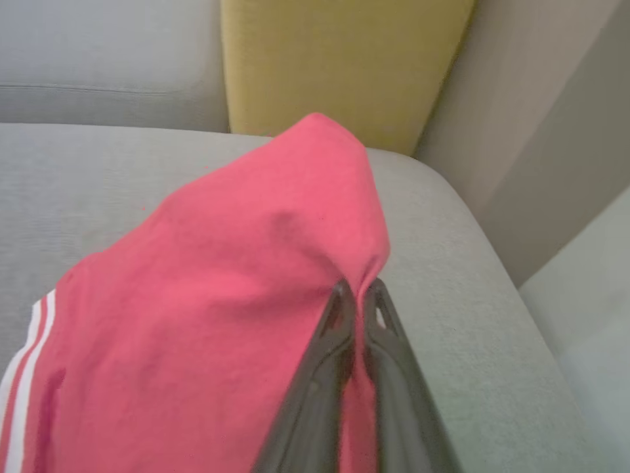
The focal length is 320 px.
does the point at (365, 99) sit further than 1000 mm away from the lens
no
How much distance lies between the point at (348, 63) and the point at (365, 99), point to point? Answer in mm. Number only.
54
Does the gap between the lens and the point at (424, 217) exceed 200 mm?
yes
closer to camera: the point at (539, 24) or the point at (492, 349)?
point at (492, 349)
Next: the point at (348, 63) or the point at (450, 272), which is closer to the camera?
point at (450, 272)
